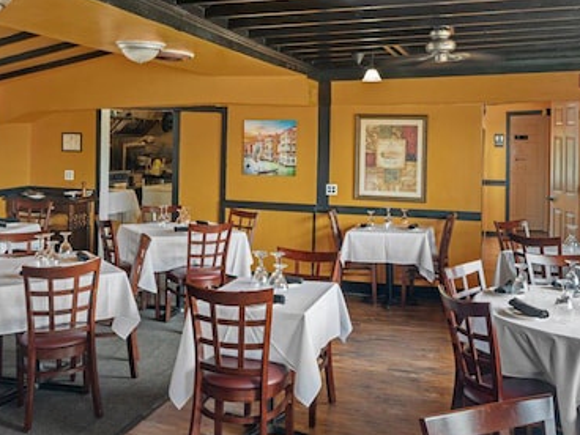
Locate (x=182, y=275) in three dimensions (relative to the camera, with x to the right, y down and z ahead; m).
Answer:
(-1.05, 0.56, 6.37)

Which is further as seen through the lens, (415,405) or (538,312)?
(415,405)

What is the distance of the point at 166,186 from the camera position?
12.0 m

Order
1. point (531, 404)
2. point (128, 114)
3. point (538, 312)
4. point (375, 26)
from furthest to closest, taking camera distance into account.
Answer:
point (128, 114)
point (375, 26)
point (538, 312)
point (531, 404)

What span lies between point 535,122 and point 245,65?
25.5ft

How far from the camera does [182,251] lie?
21.7 feet

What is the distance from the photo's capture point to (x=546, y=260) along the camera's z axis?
4.89 m

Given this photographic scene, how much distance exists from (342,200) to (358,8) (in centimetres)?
391

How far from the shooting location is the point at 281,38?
20.6 ft

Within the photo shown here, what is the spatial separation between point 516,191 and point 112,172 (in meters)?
7.59

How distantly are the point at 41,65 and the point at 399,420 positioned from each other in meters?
6.74

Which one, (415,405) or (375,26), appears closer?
(415,405)

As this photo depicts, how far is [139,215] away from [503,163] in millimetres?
6972

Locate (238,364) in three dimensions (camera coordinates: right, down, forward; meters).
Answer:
(-0.27, 0.76, 3.40)

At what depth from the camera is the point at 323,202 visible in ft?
27.7

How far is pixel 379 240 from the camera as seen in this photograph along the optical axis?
7405mm

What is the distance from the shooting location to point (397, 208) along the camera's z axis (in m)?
8.19

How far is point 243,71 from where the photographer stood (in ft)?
24.1

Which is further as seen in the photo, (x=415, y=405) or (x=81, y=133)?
(x=81, y=133)

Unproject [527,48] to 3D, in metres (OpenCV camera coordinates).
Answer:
(2.38, -1.70, 6.64)

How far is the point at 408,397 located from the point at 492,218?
8.95 metres

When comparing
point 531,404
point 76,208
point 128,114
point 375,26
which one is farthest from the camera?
point 128,114

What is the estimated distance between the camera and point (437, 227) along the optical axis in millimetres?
8074
